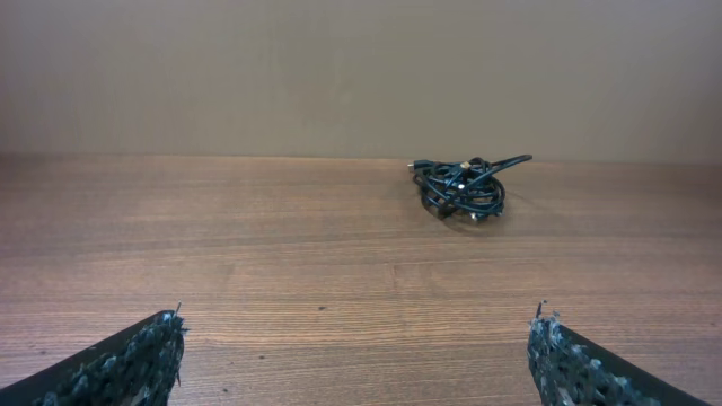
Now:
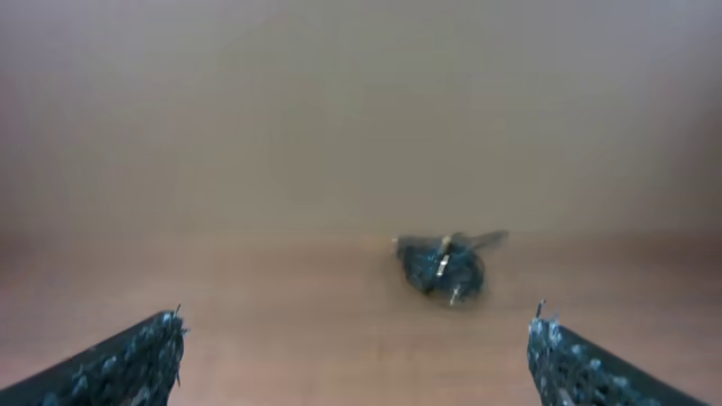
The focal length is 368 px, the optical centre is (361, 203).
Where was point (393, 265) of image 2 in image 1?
[409, 189]
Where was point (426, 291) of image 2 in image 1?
[443, 216]
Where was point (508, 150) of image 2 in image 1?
[537, 68]
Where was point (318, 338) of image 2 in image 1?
[332, 259]
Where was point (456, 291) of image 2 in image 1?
[473, 216]
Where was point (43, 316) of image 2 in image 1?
[56, 234]
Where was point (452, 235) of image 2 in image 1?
[471, 160]
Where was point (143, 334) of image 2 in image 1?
on the gripper
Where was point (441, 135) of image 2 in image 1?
[465, 50]
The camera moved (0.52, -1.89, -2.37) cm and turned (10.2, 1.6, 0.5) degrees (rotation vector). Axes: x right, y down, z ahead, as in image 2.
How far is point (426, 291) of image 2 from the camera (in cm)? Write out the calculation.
Same point in image 1: (443, 216)
Lens distortion: small
With the camera's turn undone = (443, 216) rotated by (-10.2, -1.6, -0.5) degrees = (434, 282)
Disparity in y = 282 - 291 = -9 px, too small to triangulate
Depth by eye ≈ 48.7 cm
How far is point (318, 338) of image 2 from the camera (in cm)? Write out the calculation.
Same point in image 1: (332, 259)
Lens distortion: small
With the camera's turn undone = (332, 259) rotated by (-10.2, -1.6, -0.5) degrees = (321, 329)
Disparity in y = 329 - 338 = -9 px, too small to triangulate
Depth by eye ≈ 39.5 cm
